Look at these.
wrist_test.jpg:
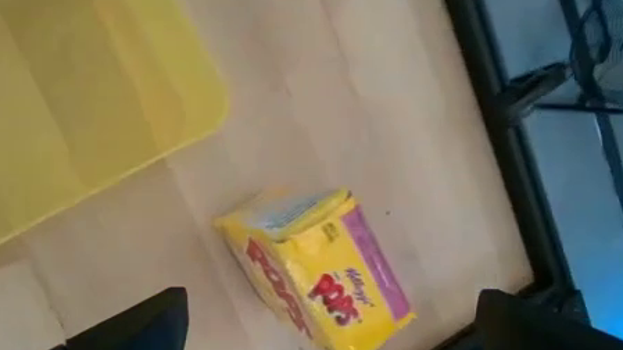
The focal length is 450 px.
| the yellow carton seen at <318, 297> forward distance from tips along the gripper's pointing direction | 6.9 cm |
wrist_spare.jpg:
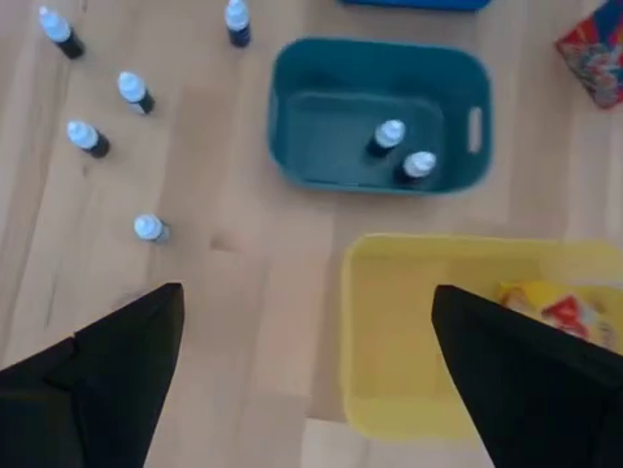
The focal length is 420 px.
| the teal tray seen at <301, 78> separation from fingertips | 26.6 cm |
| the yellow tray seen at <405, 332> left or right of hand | right |
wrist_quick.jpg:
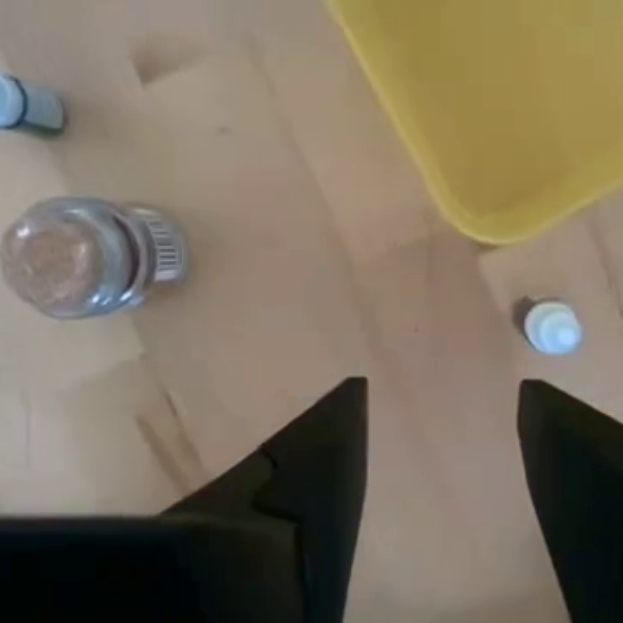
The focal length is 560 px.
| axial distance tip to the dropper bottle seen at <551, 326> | 7.3 cm |
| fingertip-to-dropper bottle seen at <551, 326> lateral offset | right by 3.9 cm |
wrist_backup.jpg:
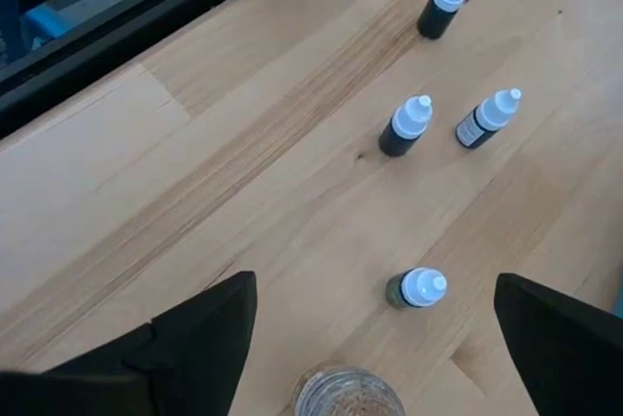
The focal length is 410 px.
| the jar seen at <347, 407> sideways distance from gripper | left by 0.9 cm |
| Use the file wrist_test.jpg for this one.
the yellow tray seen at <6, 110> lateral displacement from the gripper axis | left by 17.1 cm |
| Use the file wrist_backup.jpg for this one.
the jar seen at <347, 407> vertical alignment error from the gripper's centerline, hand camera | down by 5.6 cm |
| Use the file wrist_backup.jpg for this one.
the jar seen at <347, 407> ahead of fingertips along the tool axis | 1.5 cm |
